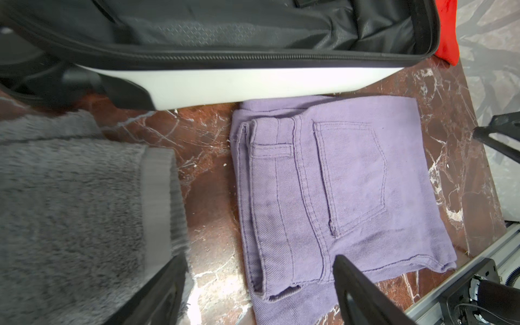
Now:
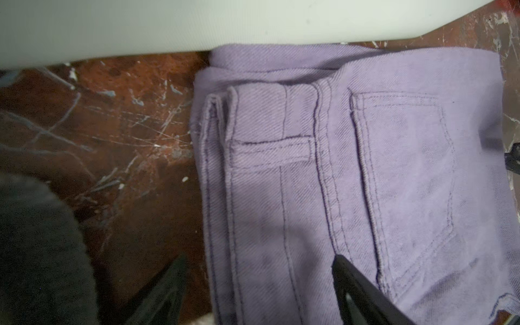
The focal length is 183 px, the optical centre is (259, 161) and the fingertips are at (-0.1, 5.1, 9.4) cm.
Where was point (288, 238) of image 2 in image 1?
[279, 195]
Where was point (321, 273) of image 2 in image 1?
[296, 215]
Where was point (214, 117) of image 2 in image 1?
[244, 132]
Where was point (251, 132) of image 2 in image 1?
[261, 139]
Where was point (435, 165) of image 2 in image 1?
[370, 166]
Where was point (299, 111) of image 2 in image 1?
[285, 131]
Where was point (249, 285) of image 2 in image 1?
[259, 215]
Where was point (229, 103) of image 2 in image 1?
[252, 126]
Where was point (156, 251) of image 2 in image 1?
[210, 200]
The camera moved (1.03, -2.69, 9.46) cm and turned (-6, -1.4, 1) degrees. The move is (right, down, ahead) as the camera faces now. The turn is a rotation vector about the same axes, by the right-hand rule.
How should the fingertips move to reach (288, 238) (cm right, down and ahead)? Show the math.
Same point in image 1: (279, 195)
Lens distortion: small
Without the rotation = (279, 195) rotated by (6, 1.4, -1) degrees = (284, 175)
Disparity in y = 175 - 238 = -63 px
Pixels from centre = 175 - 161 = 14 px
Depth = (focal length * move down - pixels from centre * move ahead) / disparity = (183 * (-2.69) - 14 * 9.46) / (-63) = (-492.27 - 132.44) / (-63) = -624.71 / (-63) = 9.9 cm
Right of the camera ~ 1.6 cm
Down from the camera ~ 3.9 cm
From the fingertips = (right, down, depth) - fingertips = (1.6, 3.9, 9.9) - (-0.1, 5.1, 9.4) = (1.7, -1.2, 0.5) cm
Would closing now pinch that exact spot? maybe
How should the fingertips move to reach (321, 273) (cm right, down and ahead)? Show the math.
Same point in image 1: (296, 215)
Lens distortion: small
Without the rotation = (296, 215) rotated by (6, 1.4, -1) degrees = (300, 194)
Disparity in y = 194 - 273 = -79 px
Pixels from centre = 194 - 161 = 33 px
Depth = (focal length * move down - pixels from centre * move ahead) / disparity = (183 * (-2.69) - 33 * 9.46) / (-79) = (-492.27 - 312.18) / (-79) = -804.45 / (-79) = 10.2 cm
Right of the camera ~ 3.5 cm
Down from the camera ~ 5.8 cm
From the fingertips = (right, down, depth) - fingertips = (3.5, 5.8, 10.2) - (-0.1, 5.1, 9.4) = (3.6, 0.7, 0.8) cm
Would closing now pinch that exact spot? maybe
